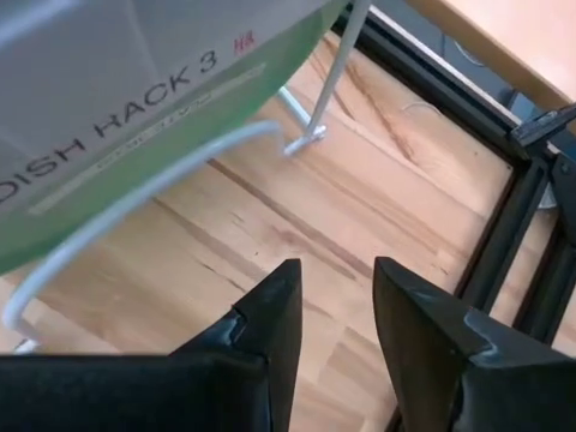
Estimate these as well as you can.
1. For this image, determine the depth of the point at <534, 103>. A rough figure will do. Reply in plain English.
14 inches from the camera.
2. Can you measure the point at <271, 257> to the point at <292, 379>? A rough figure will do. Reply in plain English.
Estimated: 7 inches.
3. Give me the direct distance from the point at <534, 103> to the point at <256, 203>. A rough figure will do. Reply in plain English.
Around 11 inches.
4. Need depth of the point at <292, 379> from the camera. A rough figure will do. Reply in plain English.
I'd estimate 3 inches.
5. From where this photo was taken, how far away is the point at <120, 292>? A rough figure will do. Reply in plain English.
I'd say 10 inches.
